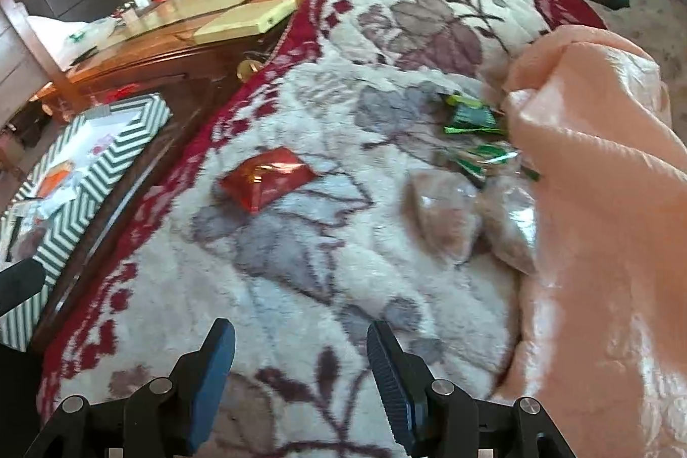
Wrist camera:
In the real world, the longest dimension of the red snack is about six centimetres.
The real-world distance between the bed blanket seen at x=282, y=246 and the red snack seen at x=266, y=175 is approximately five centimetres.
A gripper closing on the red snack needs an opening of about four centimetres.
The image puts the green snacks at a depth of twenty-three centimetres.
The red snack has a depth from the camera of twenty-two centimetres.
